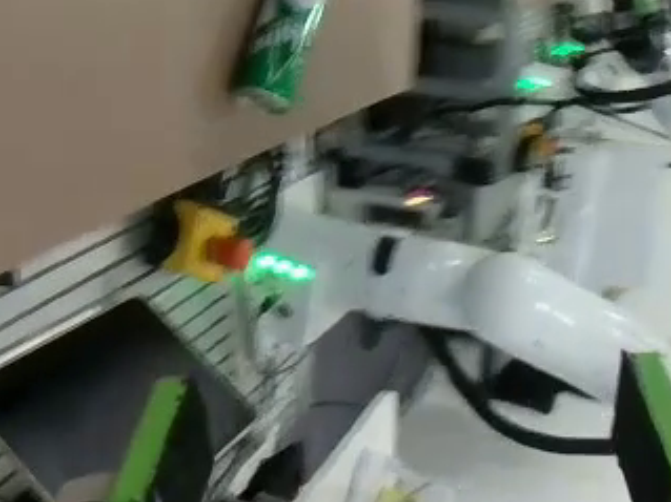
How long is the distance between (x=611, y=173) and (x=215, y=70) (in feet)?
8.014

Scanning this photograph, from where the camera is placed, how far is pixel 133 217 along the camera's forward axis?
783 mm

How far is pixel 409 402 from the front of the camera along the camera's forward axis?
170.37 inches

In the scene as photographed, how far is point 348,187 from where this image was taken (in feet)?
10.628

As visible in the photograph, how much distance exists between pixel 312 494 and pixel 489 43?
7.431 ft

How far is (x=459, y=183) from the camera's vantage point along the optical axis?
3.008 m

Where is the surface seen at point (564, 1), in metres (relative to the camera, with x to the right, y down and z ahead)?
(0.989, -1.070, 3.053)

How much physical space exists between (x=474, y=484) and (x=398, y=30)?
3164 mm

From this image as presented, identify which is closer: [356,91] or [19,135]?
[19,135]

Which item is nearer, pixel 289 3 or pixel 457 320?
pixel 289 3

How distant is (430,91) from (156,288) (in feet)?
6.366

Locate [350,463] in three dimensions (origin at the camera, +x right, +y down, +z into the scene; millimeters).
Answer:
(22, 342, 1193)

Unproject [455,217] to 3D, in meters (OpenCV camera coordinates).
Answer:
(0.491, -0.135, 3.092)

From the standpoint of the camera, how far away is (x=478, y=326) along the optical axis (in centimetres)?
87.0

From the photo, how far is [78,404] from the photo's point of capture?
644 mm

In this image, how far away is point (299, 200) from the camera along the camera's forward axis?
1071 millimetres

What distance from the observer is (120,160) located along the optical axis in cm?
53.8

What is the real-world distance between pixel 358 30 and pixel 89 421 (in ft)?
1.752

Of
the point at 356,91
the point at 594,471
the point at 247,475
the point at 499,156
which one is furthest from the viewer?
the point at 594,471

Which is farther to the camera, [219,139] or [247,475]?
[247,475]

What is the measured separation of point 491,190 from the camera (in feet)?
9.247

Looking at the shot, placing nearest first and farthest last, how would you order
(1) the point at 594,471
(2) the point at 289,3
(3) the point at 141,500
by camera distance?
(3) the point at 141,500 → (2) the point at 289,3 → (1) the point at 594,471

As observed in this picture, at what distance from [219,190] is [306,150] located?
0.203 m
